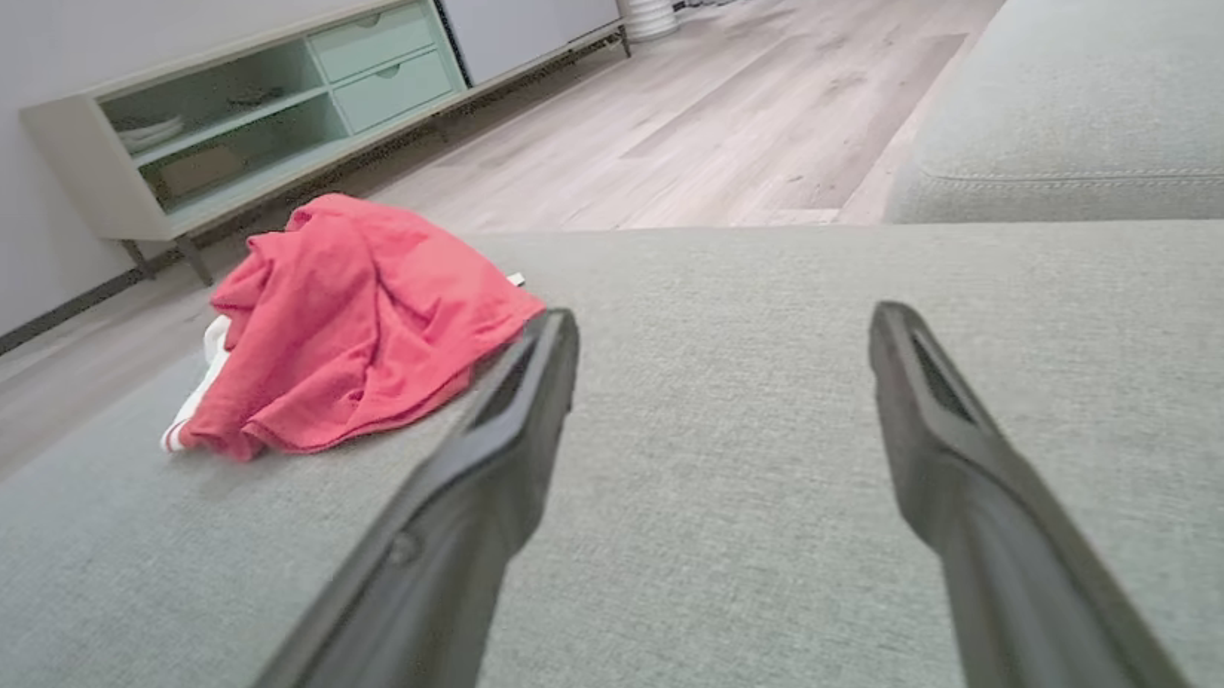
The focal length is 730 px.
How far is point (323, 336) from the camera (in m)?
0.38
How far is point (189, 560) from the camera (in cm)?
29.7
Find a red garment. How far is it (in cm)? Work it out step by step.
Pixel: (366, 303)
Opposite edges: (221, 452), (440, 229)
Span in the image = √((440 − 221)² + (452 − 229)²) = 313 px
Actual span ≈ 17.9 cm
Distance = focal length × actual span ÷ span in the image = 730 × 17.9 ÷ 313 = 41.7 cm
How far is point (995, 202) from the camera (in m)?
0.54
